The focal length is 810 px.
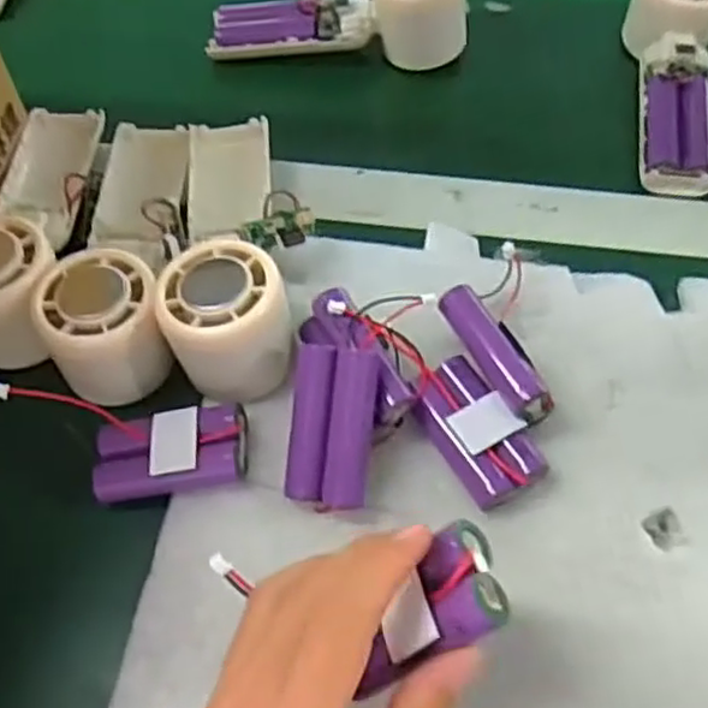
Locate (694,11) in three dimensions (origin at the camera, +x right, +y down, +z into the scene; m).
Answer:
(0.205, -0.206, 0.486)

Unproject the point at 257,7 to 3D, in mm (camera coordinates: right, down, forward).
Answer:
(-62, -224, 520)

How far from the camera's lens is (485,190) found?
18.26 inches

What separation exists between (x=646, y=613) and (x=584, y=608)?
2.4cm

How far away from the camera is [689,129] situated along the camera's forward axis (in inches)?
18.22

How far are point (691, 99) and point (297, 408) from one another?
1.008 ft

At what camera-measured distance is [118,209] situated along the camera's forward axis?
1.398 feet

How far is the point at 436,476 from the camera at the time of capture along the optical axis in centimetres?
35.8

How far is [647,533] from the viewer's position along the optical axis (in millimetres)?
350

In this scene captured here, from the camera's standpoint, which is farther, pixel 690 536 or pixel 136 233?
pixel 136 233

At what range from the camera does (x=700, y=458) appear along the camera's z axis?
1.204ft

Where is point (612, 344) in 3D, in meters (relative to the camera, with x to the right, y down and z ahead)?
(0.126, -0.005, 0.396)

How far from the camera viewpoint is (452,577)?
0.256m

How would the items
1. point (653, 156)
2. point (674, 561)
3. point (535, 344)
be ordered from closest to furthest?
point (674, 561) < point (535, 344) < point (653, 156)

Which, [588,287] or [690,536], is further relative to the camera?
[588,287]

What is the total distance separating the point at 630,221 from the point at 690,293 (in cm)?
5.4

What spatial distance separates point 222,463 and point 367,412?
7.2 centimetres

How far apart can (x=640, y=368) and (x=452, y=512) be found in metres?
0.119

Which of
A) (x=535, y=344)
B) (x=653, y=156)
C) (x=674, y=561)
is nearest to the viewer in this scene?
(x=674, y=561)

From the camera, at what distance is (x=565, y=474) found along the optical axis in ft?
1.194

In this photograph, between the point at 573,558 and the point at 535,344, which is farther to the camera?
the point at 535,344

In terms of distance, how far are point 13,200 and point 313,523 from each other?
245 millimetres

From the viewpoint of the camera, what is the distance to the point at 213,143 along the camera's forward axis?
1.454ft
